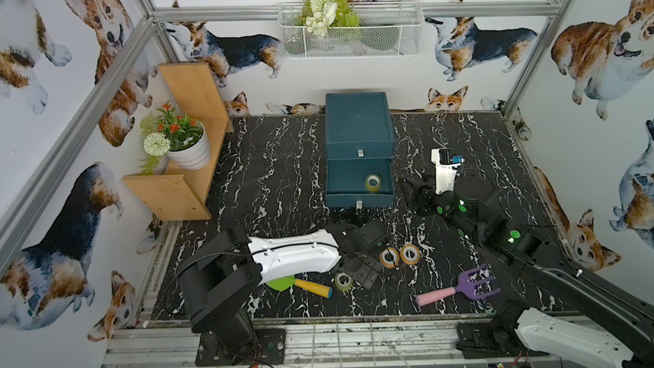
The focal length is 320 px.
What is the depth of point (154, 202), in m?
0.88
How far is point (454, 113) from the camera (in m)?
1.25
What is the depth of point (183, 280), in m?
0.47
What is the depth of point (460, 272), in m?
0.86
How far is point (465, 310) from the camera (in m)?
0.81
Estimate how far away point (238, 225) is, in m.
0.96
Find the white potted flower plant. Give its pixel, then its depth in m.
(167, 134), 0.889 m
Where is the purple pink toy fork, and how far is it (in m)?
(467, 286), 0.839 m
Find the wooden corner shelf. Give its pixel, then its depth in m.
(180, 193), 0.839 m
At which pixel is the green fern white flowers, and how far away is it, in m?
(324, 9), 0.804 m
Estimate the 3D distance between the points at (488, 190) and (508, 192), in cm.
55.9
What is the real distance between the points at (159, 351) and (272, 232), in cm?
37.2
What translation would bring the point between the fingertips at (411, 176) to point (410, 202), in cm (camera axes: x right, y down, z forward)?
-1.9, 4.7, -7.7
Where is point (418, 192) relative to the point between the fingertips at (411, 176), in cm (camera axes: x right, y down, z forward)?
-0.7, 2.4, -9.2
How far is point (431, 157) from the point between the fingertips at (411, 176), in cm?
9.8
